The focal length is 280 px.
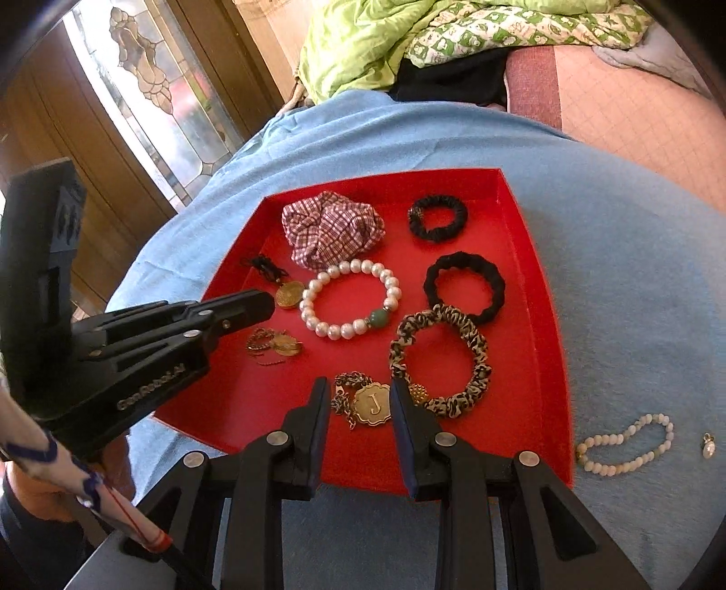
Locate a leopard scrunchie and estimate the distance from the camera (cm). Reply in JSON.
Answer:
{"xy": [440, 363], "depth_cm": 15.0}

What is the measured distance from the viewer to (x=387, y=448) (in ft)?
0.432

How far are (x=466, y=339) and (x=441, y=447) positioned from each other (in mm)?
85

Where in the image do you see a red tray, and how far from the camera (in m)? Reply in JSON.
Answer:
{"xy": [539, 282], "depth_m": 0.132}

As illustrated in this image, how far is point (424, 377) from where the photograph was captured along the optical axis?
0.485 ft

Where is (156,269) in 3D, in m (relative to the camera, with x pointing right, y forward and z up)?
(-0.294, 0.326, 0.064)

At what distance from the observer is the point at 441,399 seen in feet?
0.431

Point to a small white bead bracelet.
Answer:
[625, 446]

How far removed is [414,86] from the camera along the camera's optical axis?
0.411m

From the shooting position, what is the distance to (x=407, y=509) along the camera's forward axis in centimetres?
11.2

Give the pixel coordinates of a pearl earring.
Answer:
[708, 446]

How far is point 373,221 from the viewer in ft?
0.663

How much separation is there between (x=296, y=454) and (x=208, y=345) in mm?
65

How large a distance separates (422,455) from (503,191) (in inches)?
8.23

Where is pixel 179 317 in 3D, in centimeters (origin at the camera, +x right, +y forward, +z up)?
(-10.3, 13.7, -0.3)

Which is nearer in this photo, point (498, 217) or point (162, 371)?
point (162, 371)

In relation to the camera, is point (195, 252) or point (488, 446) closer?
point (488, 446)

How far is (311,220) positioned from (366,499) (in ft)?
0.641

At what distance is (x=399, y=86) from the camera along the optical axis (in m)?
0.425

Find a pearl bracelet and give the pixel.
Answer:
[349, 297]

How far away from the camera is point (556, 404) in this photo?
10.0 centimetres

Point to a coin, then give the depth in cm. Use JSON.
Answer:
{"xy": [277, 344], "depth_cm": 18.4}

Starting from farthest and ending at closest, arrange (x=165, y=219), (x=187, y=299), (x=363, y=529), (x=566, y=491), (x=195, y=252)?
1. (x=165, y=219)
2. (x=195, y=252)
3. (x=187, y=299)
4. (x=363, y=529)
5. (x=566, y=491)
